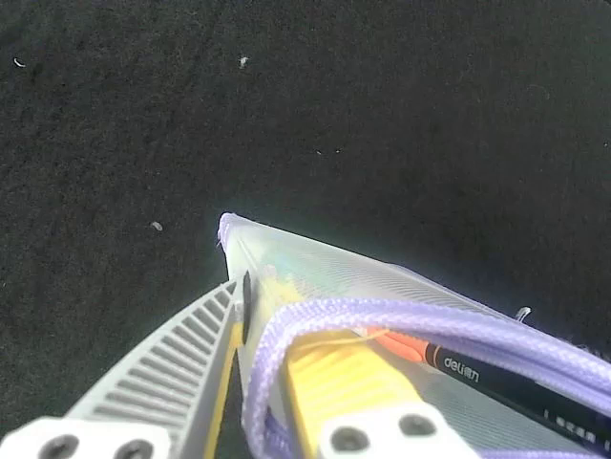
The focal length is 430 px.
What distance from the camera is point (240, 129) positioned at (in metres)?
0.294

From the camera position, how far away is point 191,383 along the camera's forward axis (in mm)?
90

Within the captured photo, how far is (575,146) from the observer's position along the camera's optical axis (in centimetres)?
34.2

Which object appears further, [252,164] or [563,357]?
[252,164]

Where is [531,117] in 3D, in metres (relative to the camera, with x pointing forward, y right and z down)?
(0.337, 0.183, -0.082)

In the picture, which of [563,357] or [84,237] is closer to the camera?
[563,357]

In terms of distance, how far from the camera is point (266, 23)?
0.304 meters

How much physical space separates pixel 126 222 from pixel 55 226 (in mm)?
41

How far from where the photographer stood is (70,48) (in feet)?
0.917

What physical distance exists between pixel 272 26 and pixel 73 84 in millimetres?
138

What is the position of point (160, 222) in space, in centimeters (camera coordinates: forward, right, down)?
(28.0, -8.6, -0.1)

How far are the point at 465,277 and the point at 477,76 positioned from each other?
0.152 meters

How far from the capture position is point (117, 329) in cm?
27.1

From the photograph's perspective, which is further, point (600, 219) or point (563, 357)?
point (600, 219)

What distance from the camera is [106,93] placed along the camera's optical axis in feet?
0.922

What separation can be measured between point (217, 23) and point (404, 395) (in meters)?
0.282

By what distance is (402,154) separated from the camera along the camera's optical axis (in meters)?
0.315

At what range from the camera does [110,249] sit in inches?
10.76

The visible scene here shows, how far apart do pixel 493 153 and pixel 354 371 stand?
0.937 ft

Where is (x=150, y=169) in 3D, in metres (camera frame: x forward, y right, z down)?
(0.282, -0.093, -0.035)
